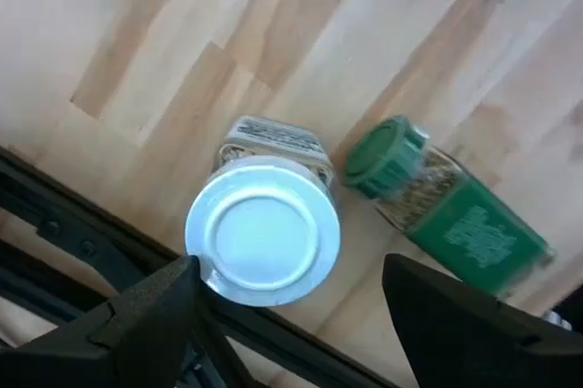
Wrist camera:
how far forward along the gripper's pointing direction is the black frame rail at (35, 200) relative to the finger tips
8.2 centimetres.
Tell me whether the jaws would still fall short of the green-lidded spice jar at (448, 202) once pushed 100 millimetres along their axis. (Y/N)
N.
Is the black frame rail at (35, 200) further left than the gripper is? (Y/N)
Y.
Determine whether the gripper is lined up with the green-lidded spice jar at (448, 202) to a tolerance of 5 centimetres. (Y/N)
N.
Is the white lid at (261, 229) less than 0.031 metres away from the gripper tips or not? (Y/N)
Y.
